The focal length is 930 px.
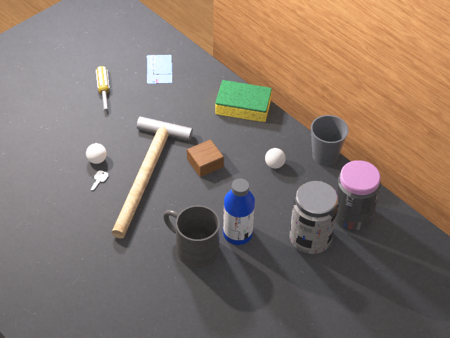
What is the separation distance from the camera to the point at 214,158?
179.8 centimetres

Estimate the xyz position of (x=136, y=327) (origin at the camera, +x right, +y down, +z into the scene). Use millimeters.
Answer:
(-153, 271, 1596)

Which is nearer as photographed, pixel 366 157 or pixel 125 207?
pixel 125 207

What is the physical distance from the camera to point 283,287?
5.421 ft

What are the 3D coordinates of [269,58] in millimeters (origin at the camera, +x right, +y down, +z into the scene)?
(121, -300, 2523)

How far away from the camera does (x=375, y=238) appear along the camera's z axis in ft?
5.659

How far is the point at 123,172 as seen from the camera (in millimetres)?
1813

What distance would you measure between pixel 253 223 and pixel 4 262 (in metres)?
0.460

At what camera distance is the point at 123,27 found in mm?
2080

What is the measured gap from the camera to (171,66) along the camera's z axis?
2.003 meters

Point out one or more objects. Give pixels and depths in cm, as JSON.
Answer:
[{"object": "bottle", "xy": [238, 213], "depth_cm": 163.6}, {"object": "mug", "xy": [195, 228], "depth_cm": 170.9}]

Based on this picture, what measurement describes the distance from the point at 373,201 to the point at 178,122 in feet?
1.480

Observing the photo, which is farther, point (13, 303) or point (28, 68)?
point (28, 68)

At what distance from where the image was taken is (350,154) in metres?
2.479

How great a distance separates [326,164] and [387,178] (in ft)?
2.043

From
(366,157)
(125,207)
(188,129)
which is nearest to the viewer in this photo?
(125,207)

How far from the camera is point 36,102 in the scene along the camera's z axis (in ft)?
6.327

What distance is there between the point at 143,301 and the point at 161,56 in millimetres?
616
